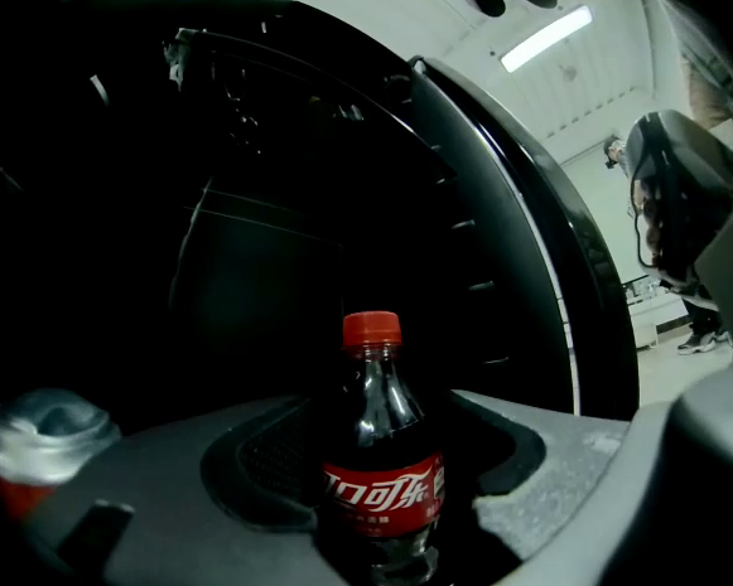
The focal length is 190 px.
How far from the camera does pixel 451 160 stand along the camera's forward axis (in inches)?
7.93

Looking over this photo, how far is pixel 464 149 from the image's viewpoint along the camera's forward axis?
0.612 ft

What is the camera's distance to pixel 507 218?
0.15 meters

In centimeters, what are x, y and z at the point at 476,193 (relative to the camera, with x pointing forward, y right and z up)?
(17.3, 11.6, 10.9)

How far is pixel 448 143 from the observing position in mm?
207

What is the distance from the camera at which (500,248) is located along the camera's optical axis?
15.1cm

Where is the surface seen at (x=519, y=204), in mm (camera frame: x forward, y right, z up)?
(139, 141, 84)

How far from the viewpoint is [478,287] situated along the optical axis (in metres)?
0.17

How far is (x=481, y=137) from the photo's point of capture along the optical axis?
6.78 inches

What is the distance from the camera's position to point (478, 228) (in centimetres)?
16.9

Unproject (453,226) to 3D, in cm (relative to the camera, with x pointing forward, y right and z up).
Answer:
(19.2, 9.5, 7.5)

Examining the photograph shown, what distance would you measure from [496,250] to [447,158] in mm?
147

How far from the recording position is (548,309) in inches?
4.48
